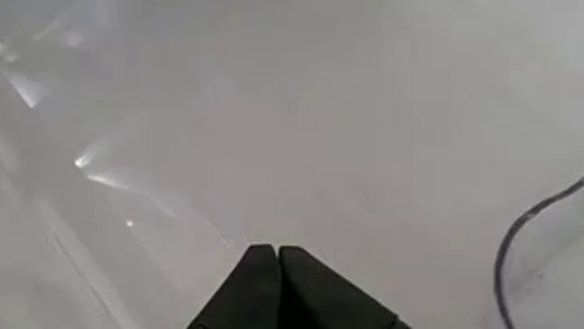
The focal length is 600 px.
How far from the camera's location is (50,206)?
0.329 m

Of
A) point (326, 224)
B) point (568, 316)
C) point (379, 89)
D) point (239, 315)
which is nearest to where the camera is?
point (239, 315)

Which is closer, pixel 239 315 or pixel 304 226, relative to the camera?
pixel 239 315

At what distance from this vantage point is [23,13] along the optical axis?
392 millimetres

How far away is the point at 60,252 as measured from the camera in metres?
0.317

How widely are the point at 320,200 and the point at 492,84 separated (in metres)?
0.108

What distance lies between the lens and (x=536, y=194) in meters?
0.298

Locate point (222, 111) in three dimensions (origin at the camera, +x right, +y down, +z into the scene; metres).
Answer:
(-0.040, -0.030, 0.338)

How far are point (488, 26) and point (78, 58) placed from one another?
0.244 m

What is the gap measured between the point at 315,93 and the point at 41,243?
17.4 cm

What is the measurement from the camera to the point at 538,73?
1.058 feet

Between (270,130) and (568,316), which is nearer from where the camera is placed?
(568,316)

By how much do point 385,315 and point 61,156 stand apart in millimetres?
303

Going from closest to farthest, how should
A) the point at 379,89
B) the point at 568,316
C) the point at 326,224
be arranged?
the point at 568,316 → the point at 326,224 → the point at 379,89

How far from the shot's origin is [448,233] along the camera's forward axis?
29.5 centimetres

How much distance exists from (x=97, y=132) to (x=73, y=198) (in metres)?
0.043

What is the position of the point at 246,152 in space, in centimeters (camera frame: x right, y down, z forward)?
(-2.6, -0.6, 32.6)

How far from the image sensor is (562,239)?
288 mm

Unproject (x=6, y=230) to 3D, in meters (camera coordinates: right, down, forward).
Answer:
(-0.165, 0.038, 0.327)

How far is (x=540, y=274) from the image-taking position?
28.3 cm

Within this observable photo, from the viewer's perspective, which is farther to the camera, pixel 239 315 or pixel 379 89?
pixel 379 89

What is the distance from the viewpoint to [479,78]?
32.6 cm

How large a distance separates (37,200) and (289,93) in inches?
6.20
